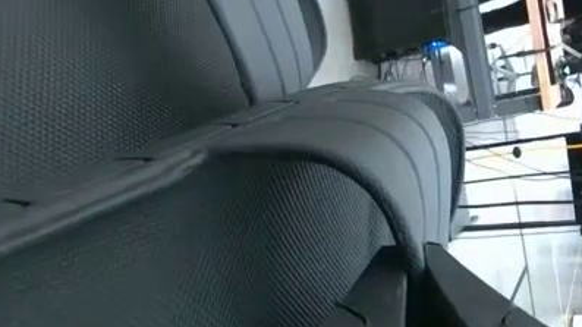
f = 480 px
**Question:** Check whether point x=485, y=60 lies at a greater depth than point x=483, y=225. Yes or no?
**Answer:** No.

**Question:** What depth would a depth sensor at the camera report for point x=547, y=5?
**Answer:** About 7.0 feet.

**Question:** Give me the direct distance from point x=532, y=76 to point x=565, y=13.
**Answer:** Close to 1.4 feet.

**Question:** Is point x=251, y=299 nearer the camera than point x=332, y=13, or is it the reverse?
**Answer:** I'd say point x=251, y=299.

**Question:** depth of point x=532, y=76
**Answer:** Looks like 7.4 feet.

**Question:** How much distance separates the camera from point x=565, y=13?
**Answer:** Estimated at 7.6 feet.

